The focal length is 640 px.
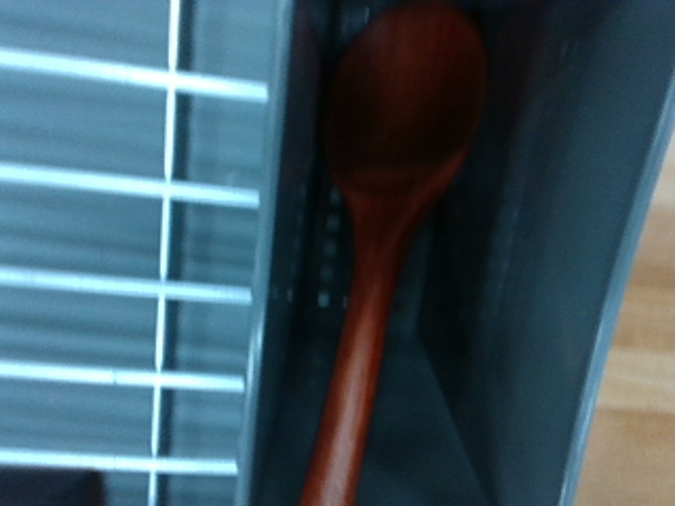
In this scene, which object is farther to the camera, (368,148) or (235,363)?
(235,363)

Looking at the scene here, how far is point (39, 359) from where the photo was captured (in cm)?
22.1

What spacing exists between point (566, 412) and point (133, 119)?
152 mm

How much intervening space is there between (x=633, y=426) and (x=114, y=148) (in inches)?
9.68

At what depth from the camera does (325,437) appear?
0.400 ft

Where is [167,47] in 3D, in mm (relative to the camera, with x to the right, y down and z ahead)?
(-53, -60, 190)

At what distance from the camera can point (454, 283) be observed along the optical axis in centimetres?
17.4

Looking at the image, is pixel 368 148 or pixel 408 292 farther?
pixel 408 292

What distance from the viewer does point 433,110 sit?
0.541ft

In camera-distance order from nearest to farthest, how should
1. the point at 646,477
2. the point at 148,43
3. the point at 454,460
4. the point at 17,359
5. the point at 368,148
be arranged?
the point at 454,460 < the point at 368,148 < the point at 148,43 < the point at 17,359 < the point at 646,477

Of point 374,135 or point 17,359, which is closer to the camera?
point 374,135

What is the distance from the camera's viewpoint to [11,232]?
20.8 centimetres

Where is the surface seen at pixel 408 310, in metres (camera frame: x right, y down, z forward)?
(0.019, 0.018, 0.204)

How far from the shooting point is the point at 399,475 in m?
0.135

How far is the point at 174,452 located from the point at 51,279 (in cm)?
7.8

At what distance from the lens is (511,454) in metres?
0.126

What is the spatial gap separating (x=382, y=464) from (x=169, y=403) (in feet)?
0.378

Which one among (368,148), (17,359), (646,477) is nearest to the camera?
(368,148)

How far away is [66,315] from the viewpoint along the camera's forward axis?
217 millimetres

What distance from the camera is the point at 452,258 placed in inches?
6.96

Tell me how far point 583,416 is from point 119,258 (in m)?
0.159

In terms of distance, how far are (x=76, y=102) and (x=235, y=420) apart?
0.118 metres

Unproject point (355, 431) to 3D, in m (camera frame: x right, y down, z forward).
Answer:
(0.001, 0.034, 0.122)
